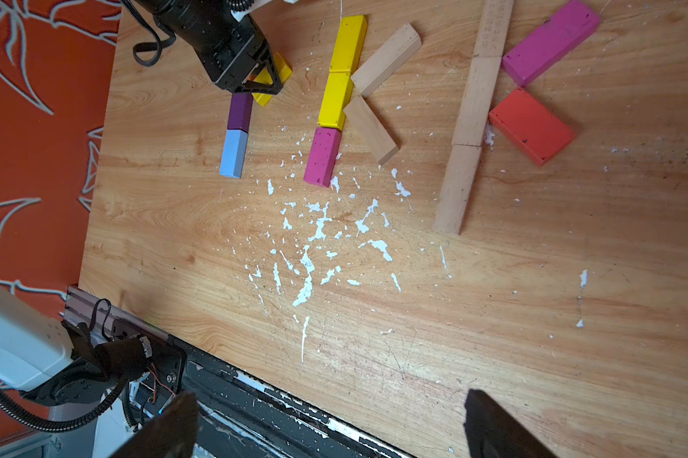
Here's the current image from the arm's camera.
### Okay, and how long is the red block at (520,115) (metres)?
I make the red block at (520,115) about 0.061 m.

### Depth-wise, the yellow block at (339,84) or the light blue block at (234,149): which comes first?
The yellow block, by the look of it.

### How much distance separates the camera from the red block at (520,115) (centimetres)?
The red block at (520,115) sits about 24.2 cm away.

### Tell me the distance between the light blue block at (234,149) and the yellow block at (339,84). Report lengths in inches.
Straight line: 6.6 in.

